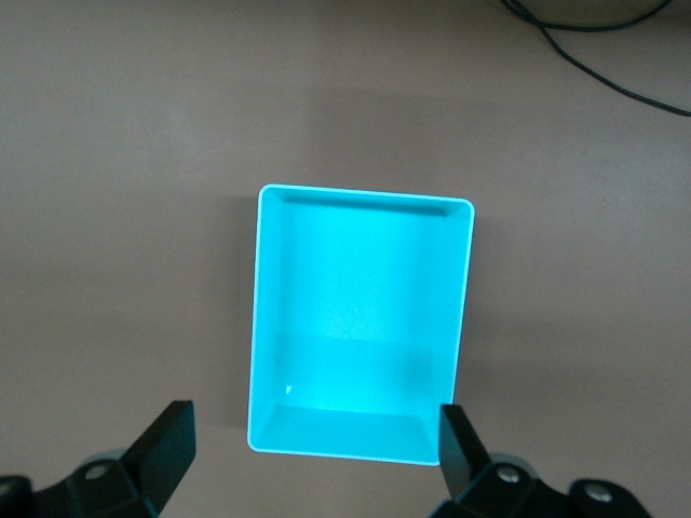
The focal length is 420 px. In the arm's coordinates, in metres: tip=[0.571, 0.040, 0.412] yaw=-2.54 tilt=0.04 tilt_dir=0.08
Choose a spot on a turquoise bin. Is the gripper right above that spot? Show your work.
Turquoise bin: at (361, 270)
Where the gripper would land: (348, 274)
Offset right in the image ≈ 0.018 m
Offset up in the image ≈ 0.007 m
Image right, in the arm's axes = (cos(yaw), sin(yaw)) = (cos(-2.54), sin(-2.54)) = (-0.824, -0.566)
Image up, in the arm's axes = (-sin(yaw), cos(yaw)) = (0.566, -0.824)
Move = offset right × image right + offset up × image up = 0.018 × (-0.824, -0.566) + 0.007 × (0.566, -0.824) = (-0.011, -0.016) m
Target = tip + move = (0.571, 0.040) + (-0.011, -0.016) = (0.560, 0.024) m
Length of the move = √((-0.011)² + (-0.016)²) = 0.019 m
Lined up (within 0.02 m)? 0.019 < 0.02, so yes
